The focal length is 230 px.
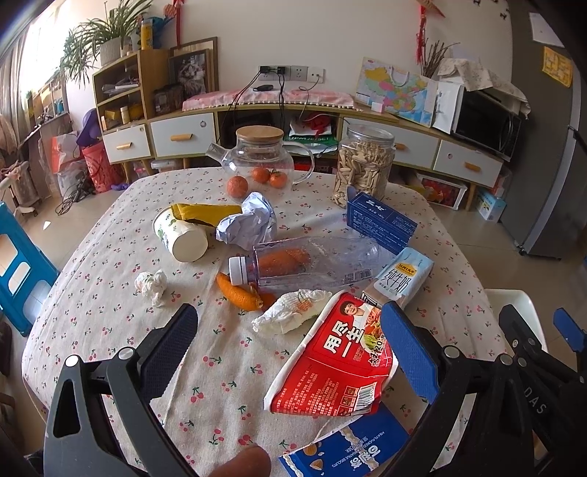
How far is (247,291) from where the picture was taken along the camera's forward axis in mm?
244

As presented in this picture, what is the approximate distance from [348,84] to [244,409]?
128.2cm

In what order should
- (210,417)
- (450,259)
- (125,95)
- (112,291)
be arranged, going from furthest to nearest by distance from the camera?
(125,95) > (450,259) > (112,291) > (210,417)

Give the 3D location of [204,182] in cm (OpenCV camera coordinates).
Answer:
(-19.2, -13.5, 47.4)

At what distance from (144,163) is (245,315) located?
4.052 ft

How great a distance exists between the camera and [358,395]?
138 millimetres

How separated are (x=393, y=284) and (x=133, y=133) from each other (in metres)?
1.294

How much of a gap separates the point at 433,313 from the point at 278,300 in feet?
0.661

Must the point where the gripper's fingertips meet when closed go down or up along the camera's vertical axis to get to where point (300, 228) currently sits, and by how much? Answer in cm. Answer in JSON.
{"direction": "up", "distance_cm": 5.7}

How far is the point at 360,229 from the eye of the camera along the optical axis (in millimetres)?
352

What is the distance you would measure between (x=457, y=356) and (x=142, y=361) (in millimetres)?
115

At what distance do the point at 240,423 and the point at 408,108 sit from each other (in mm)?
1276

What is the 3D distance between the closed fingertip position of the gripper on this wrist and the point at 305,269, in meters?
0.116

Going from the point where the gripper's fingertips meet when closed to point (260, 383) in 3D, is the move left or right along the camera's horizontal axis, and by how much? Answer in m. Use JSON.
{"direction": "left", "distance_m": 0.028}

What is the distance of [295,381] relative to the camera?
0.504ft

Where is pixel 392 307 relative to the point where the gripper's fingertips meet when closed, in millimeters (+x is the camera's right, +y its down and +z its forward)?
(51, -3, -31)

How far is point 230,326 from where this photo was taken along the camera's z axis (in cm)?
23.4

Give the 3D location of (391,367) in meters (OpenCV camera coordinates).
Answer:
(0.084, 0.103, 0.153)

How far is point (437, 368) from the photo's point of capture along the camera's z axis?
2.26 inches

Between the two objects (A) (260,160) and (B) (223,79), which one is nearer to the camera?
(A) (260,160)

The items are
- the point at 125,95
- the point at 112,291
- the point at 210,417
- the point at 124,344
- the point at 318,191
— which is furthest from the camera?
the point at 125,95

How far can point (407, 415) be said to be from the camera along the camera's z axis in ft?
0.500

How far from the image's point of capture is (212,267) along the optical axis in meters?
0.292

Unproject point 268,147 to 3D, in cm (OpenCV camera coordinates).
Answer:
(-3.6, -16.0, 35.5)

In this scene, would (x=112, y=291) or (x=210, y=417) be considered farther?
(x=112, y=291)

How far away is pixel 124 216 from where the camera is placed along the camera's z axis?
1.269 feet

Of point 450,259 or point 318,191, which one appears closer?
point 450,259
